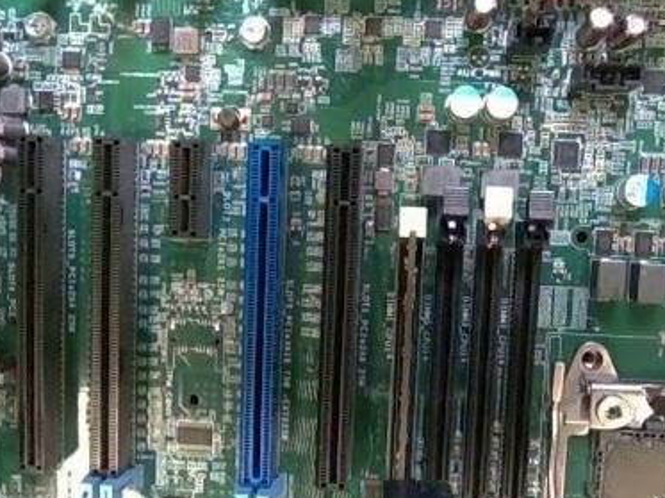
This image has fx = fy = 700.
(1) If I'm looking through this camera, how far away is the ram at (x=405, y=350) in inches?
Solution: 7.2 in.
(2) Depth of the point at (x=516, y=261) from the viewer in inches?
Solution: 7.2 in.
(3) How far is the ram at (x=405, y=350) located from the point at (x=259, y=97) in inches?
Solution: 3.0 in.
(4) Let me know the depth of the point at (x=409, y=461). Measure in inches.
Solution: 7.3 in.
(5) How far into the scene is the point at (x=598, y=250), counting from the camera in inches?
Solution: 7.2 in.
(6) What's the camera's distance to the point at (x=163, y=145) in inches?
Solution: 7.6 in.
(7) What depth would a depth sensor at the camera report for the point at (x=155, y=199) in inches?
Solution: 7.6 in.
